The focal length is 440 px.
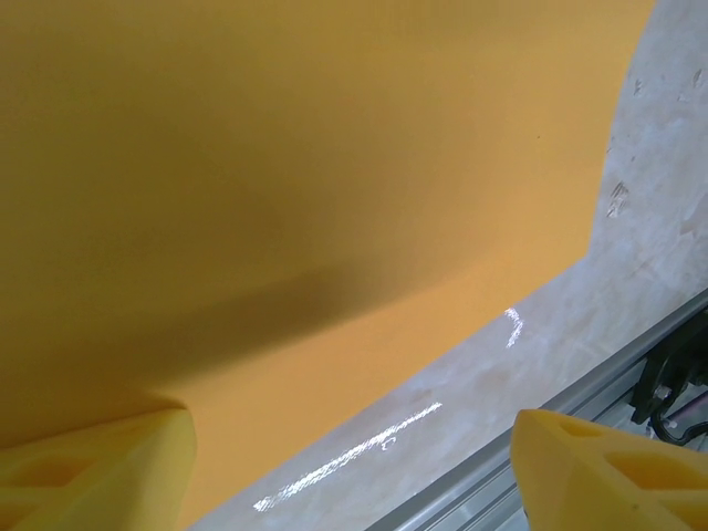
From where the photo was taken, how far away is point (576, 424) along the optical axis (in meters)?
0.08

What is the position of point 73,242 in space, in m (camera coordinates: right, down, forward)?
(-0.042, -0.004, 0.067)

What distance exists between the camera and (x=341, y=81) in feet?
0.27

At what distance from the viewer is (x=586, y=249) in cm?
17.1

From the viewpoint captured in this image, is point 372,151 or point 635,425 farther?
point 635,425

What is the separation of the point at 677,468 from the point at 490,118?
0.271 ft

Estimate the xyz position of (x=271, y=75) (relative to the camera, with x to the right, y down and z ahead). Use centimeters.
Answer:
(-1.3, -3.3, 7.4)

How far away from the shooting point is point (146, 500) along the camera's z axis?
2.97 inches

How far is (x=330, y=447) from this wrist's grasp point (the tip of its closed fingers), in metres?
0.04

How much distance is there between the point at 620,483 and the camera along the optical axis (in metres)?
0.06

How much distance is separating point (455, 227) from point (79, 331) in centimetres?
9.0

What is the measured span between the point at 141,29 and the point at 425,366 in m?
0.11

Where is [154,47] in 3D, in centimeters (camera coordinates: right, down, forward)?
(-2.8, -3.2, 6.3)

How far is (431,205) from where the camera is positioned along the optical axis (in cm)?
11.0

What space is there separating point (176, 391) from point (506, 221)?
0.10 m

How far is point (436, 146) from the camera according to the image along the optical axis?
0.10 metres

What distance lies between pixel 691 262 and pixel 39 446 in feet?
1.07

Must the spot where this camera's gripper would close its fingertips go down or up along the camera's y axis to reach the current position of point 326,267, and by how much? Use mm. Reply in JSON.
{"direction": "up", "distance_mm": 35}

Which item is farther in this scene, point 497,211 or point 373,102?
point 497,211

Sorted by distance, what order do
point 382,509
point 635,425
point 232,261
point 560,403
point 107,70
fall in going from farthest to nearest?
1. point 635,425
2. point 560,403
3. point 382,509
4. point 232,261
5. point 107,70

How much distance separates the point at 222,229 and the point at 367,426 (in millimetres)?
81

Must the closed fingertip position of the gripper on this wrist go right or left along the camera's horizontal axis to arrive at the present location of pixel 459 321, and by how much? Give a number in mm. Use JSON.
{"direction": "right", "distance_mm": 35}

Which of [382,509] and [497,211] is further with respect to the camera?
[382,509]

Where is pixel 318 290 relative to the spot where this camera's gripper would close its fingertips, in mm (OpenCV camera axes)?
(-7, -29, 5)

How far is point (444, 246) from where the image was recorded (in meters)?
0.12

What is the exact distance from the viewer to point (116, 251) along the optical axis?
7.1 centimetres

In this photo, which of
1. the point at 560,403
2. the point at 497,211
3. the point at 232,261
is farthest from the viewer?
the point at 560,403
